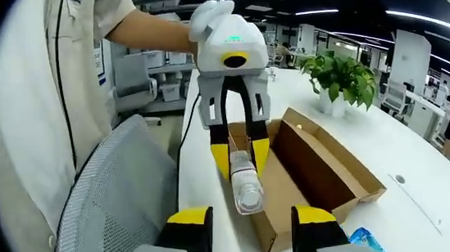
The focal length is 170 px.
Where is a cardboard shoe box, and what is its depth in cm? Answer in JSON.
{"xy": [310, 169], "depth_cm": 34.7}
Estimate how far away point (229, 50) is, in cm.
14.5
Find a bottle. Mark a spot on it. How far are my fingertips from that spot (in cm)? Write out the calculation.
Where the fingertips would meet: pixel (266, 202), depth: about 12.8 cm
Bottle: pixel (247, 191), depth: about 14.7 cm
Ahead = object depth - fingertip depth = 14.7 - 12.8 = 1.9 cm
Right of the fingertips: about -1.5 cm
Down from the fingertips: about -0.2 cm
Straight-line distance = sqrt(ahead^2 + right^2 + down^2) = sqrt(1.9^2 + (-1.5)^2 + (-0.2)^2) = 2.4 cm
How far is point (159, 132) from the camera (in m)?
2.02
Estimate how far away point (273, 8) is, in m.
5.03
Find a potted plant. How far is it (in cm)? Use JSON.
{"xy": [346, 81], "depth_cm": 61.1}
